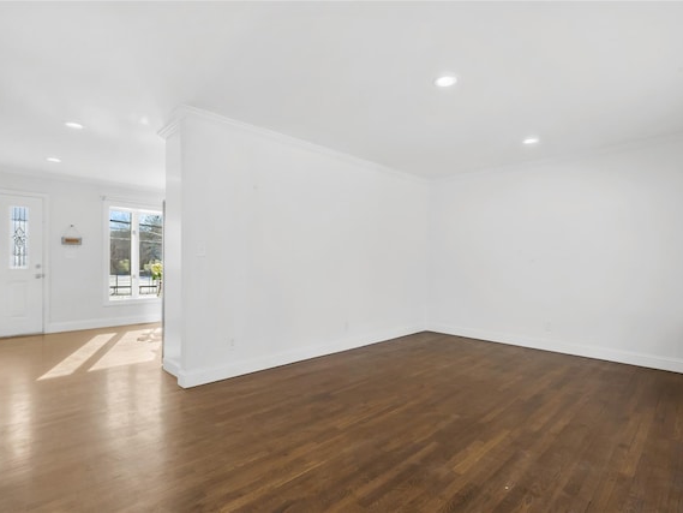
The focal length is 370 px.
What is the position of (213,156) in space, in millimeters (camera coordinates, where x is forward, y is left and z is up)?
(3762, 1299, 1011)

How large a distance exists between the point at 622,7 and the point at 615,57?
589 mm

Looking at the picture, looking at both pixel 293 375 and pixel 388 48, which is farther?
pixel 293 375

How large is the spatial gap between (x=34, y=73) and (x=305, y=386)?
11.4 ft

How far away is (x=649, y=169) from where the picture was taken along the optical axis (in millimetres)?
4310

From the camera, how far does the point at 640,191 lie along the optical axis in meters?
4.37

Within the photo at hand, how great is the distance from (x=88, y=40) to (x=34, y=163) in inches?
166

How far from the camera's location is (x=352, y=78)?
9.59 ft

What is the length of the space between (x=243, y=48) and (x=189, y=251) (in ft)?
6.35

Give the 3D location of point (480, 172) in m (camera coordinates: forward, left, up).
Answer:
(5.83, -2.23, 1.34)

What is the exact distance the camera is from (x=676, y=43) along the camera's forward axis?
2383 mm

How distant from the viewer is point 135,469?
2199mm

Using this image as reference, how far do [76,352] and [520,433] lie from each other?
530 cm

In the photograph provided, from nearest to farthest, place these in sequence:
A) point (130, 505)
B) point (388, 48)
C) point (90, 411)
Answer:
1. point (130, 505)
2. point (388, 48)
3. point (90, 411)

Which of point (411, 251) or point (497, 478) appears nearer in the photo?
point (497, 478)

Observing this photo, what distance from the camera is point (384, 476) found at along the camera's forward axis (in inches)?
84.0

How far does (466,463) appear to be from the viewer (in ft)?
7.45

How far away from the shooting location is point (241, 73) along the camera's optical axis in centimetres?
290

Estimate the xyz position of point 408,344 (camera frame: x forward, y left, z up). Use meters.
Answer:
(5.45, -1.00, -1.30)

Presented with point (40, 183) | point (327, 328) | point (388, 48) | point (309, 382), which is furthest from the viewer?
point (40, 183)

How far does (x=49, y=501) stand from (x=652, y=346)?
5.68 metres

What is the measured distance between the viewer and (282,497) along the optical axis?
1932 millimetres

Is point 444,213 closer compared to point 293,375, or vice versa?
point 293,375
